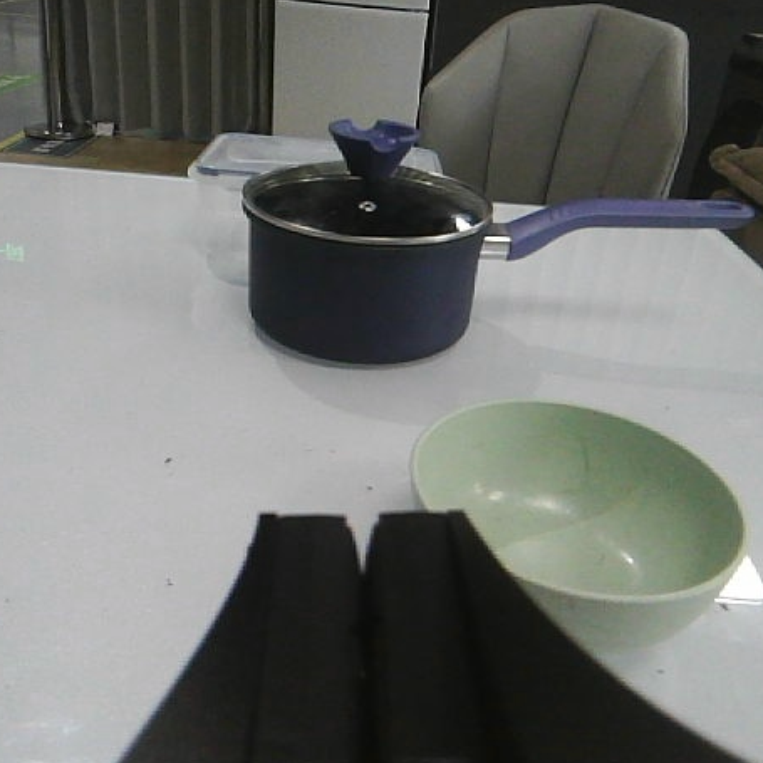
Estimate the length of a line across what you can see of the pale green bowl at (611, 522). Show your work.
True size: about 13.8 cm
Edges: (474, 406), (705, 609)
Size in the image = sqrt((705 - 474)^2 + (609 - 406)^2) = 308 px
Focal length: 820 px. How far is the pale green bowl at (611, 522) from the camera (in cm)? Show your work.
Distance from the camera = focal length * true size / size in the image = 820 * 13.8 / 308 = 36.7 cm
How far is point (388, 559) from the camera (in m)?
0.105
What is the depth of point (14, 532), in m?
0.383
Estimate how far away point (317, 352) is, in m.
0.553
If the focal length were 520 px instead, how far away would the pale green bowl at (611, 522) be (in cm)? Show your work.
Distance from the camera = focal length * true size / size in the image = 520 * 13.8 / 308 = 23.3 cm
